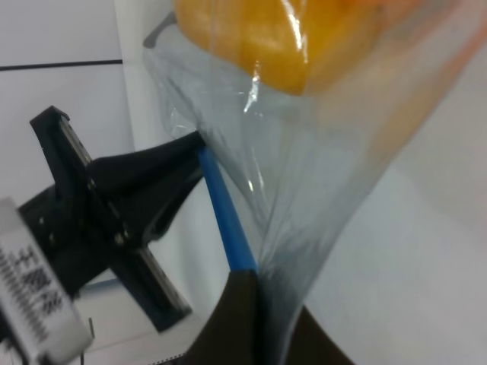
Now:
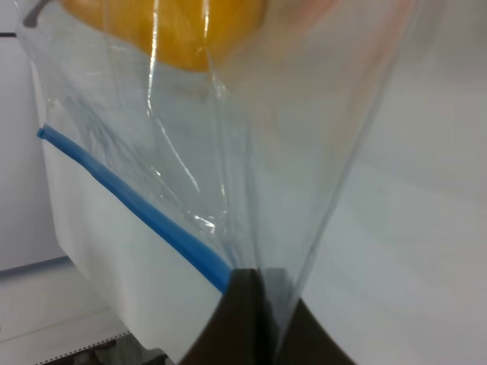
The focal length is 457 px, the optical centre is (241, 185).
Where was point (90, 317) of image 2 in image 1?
[177, 328]
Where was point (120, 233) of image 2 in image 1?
[213, 248]
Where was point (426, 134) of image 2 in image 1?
out of view
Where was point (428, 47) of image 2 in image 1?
out of view
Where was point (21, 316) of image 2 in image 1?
[115, 325]
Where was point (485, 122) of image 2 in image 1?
out of view
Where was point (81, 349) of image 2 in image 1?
[166, 359]
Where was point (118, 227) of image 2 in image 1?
[211, 242]
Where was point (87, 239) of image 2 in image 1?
[180, 253]
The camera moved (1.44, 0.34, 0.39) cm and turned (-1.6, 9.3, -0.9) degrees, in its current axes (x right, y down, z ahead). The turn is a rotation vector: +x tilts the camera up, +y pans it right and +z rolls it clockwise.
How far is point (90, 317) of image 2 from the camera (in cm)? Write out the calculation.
Same point in image 1: (177, 328)
Lens distortion: small
Without the rotation = (177, 328) rotated by (1.6, -9.3, 0.9) degrees = (98, 317)
Disparity in x = 98 − 90 = 8 px, too small to triangulate
Depth by eye ≈ 110.8 cm
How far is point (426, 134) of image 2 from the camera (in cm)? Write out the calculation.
Same point in image 1: out of view, so can't triangulate
Depth by eye ≈ 16.5 cm
